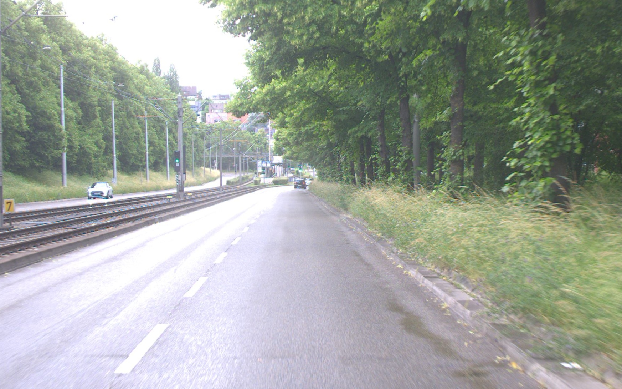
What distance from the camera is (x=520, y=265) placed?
440 inches

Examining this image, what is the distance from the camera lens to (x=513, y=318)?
11.3 metres

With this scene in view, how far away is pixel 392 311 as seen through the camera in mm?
14006

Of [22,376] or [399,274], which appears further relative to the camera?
[399,274]

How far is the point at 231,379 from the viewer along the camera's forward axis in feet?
30.0

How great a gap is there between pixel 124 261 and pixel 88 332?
9700 millimetres

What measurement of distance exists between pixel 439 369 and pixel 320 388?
1.39 meters

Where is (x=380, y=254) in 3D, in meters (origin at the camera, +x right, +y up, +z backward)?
(1.36, -1.17, -23.95)

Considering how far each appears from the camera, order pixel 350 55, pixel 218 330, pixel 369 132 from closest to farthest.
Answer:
pixel 218 330 → pixel 350 55 → pixel 369 132

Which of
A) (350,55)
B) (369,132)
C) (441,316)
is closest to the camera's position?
(441,316)

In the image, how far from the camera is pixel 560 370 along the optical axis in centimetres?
880

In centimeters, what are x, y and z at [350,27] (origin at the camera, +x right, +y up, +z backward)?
(112, 474, -3498)

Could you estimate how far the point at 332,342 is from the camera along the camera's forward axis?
443 inches

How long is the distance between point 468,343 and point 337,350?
4.75 feet

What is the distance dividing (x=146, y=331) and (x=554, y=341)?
13.0ft

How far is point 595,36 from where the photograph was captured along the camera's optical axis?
24291 millimetres

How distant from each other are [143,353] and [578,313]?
379 centimetres

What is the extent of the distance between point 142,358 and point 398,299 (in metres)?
5.91

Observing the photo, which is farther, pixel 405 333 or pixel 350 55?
pixel 350 55

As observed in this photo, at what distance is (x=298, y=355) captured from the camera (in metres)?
10.5

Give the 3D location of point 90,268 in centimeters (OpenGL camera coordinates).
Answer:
(-357, -119, -1974)

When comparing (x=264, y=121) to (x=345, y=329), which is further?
(x=264, y=121)

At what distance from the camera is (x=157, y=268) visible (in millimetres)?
19931
